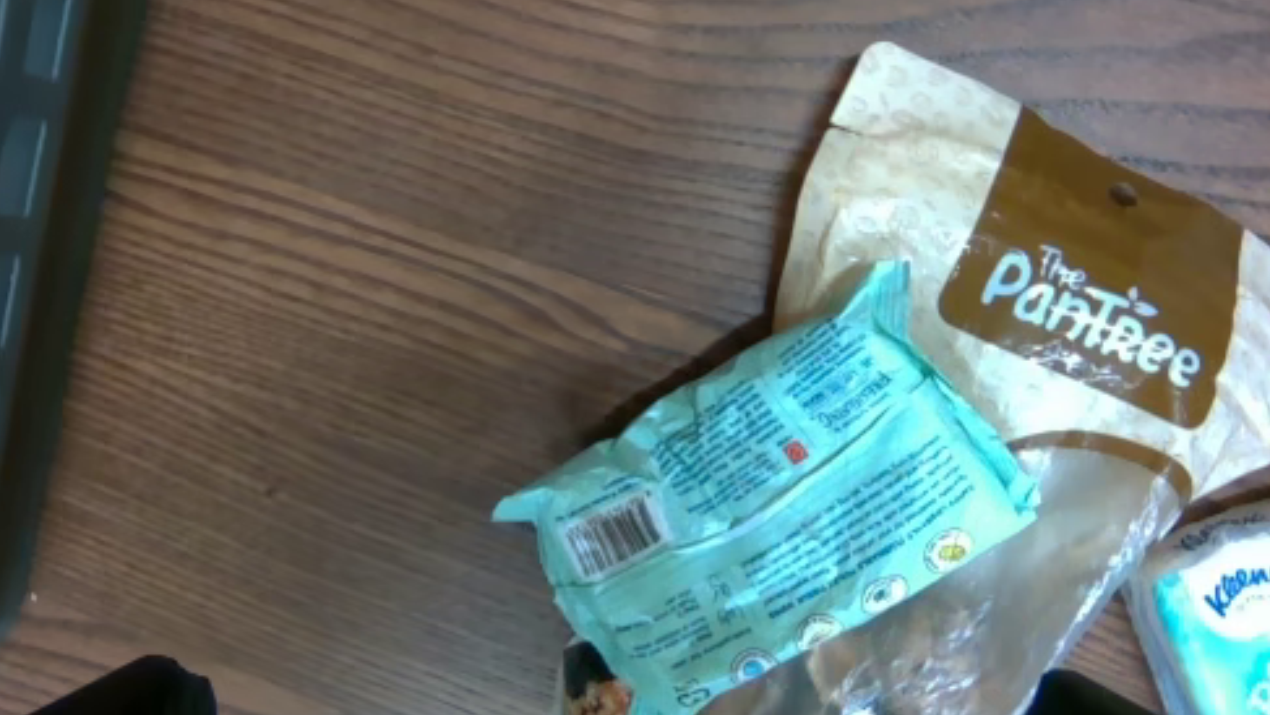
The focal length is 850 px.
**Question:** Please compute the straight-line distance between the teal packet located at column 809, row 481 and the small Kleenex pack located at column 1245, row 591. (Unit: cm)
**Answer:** About 12.1 cm.

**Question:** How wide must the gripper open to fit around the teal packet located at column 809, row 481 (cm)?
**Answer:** About 7.3 cm.

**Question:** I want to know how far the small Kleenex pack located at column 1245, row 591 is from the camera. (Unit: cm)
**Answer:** About 22.1 cm.

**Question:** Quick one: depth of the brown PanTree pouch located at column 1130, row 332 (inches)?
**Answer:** About 8.1 in.

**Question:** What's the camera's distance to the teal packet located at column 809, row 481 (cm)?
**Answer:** About 21.4 cm.

